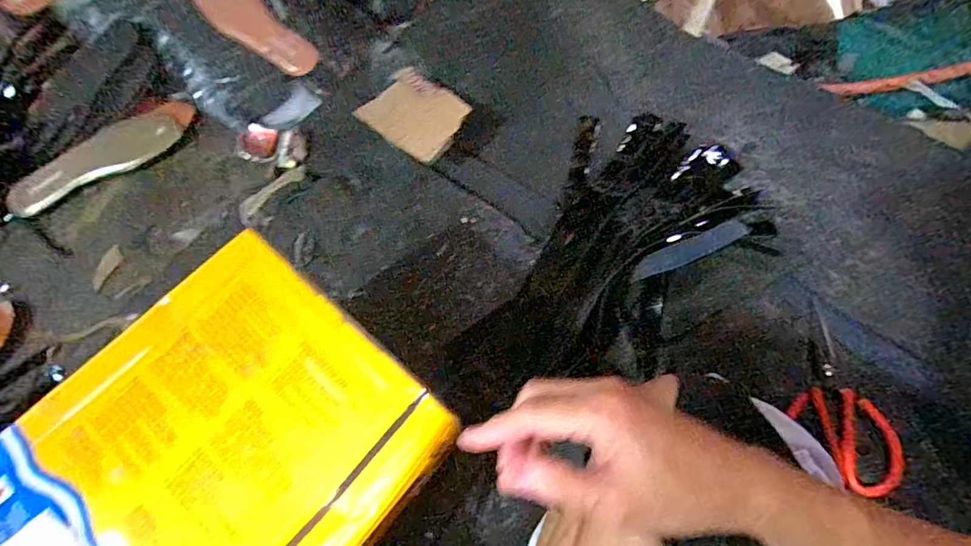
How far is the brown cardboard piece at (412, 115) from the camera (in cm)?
69.0
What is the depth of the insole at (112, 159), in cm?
76.1
